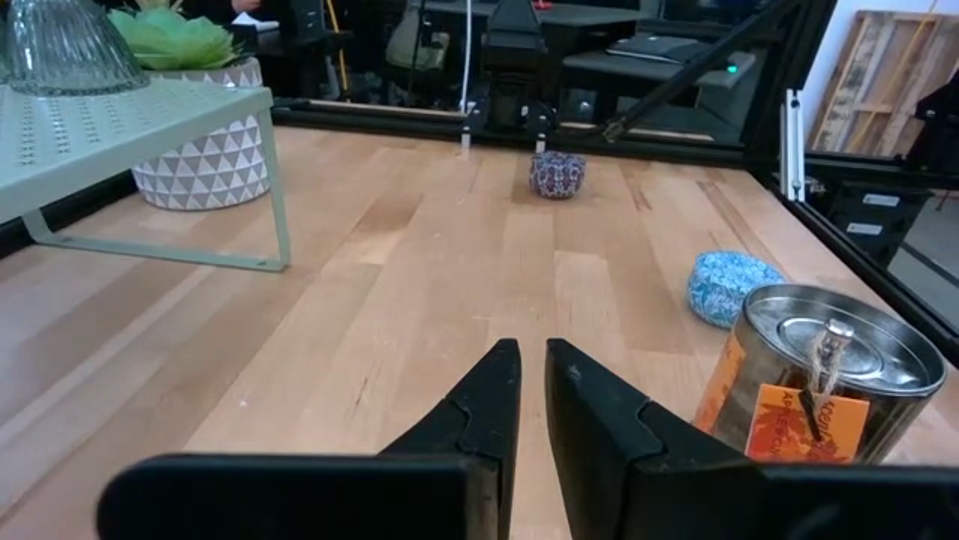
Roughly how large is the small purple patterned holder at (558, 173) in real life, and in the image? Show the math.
True span ≈ 5.9 cm
Edge pixels: (530, 171), (583, 180)
Span in pixels = √((583 - 530)² + (180 - 171)²) = 54 px
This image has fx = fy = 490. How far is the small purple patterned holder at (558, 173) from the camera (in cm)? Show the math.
Distance from the camera = focal length × true span / span in pixels = 490 × 5.9 / 54 = 53.5 cm
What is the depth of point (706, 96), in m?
0.94
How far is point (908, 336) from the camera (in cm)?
21.5
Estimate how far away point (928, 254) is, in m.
2.67
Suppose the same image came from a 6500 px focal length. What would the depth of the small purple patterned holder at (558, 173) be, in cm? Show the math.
Distance from the camera = focal length × true span / span in pixels = 6500 × 5.9 / 54 = 710.2 cm
